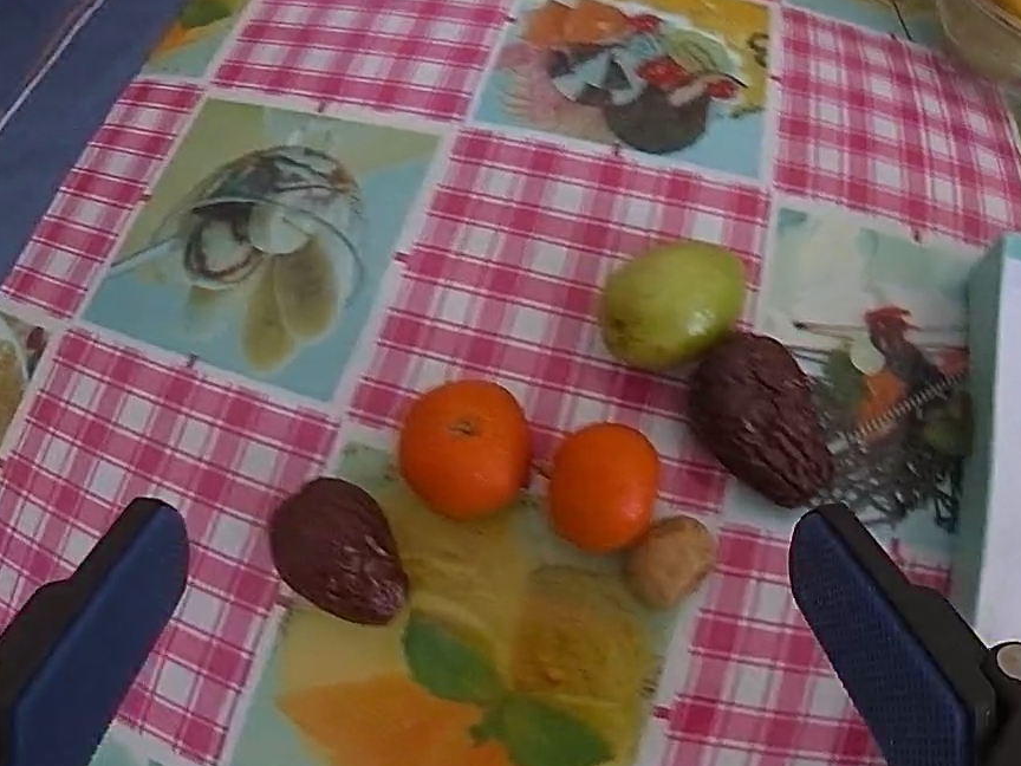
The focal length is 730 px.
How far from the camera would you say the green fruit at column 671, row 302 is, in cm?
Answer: About 20.5 cm.
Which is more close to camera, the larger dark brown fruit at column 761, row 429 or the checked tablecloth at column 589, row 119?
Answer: The larger dark brown fruit.
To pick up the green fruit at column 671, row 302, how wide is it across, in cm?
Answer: About 3.4 cm.
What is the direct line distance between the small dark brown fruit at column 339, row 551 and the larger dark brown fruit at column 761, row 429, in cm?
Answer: About 12.2 cm.
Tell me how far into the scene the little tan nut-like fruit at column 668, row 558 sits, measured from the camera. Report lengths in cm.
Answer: About 18.4 cm.
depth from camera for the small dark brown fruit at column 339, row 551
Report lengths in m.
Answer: About 0.185 m.
